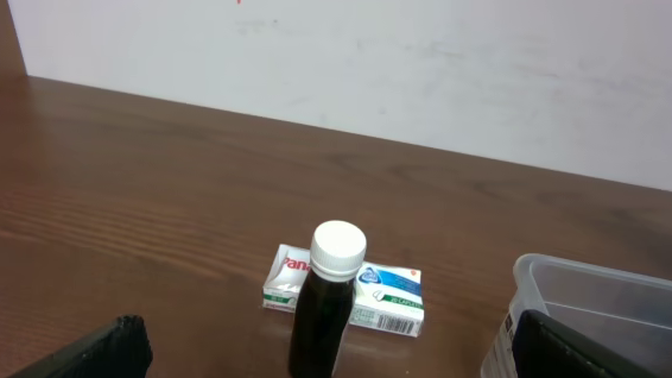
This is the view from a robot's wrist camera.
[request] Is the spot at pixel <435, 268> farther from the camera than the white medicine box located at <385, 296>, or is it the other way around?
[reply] The spot at pixel <435, 268>
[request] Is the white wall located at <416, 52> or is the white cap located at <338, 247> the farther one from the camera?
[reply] The white wall
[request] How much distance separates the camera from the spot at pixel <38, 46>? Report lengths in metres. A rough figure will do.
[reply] Roughly 0.61 m
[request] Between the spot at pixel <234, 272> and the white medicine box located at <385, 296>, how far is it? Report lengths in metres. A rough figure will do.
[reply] Roughly 0.13 m
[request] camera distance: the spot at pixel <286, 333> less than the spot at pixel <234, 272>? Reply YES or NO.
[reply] YES
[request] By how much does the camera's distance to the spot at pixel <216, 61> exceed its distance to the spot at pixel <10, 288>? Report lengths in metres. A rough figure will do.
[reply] Roughly 0.31 m
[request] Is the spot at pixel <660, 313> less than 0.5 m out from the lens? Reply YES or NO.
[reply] YES
